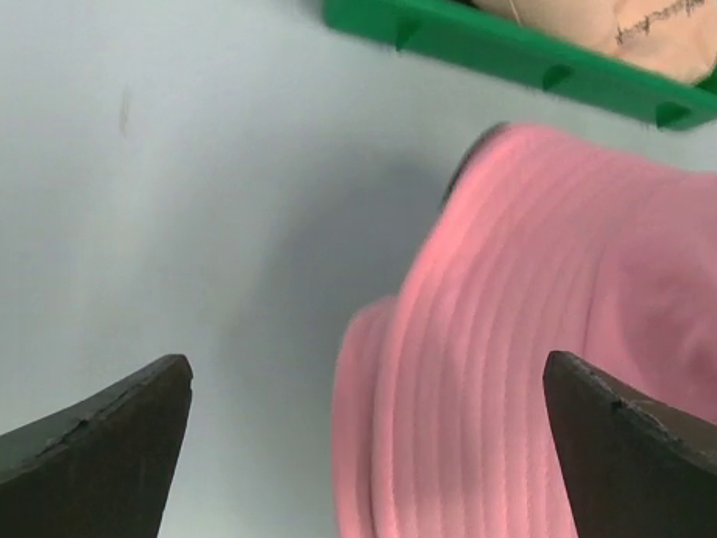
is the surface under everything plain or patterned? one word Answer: plain
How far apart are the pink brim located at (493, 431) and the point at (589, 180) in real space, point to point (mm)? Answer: 102 mm
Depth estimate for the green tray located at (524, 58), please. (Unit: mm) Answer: 413 mm
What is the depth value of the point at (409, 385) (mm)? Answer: 188 mm
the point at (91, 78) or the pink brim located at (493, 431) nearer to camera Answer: the pink brim located at (493, 431)
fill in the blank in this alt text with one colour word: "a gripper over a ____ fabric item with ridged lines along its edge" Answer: pink
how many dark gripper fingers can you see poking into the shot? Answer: two of them
